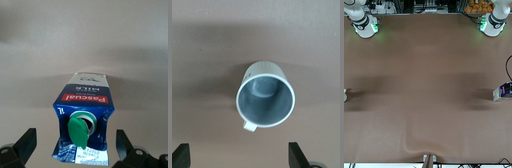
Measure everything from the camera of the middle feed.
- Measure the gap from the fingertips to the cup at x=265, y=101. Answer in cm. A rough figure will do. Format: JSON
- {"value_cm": 17}
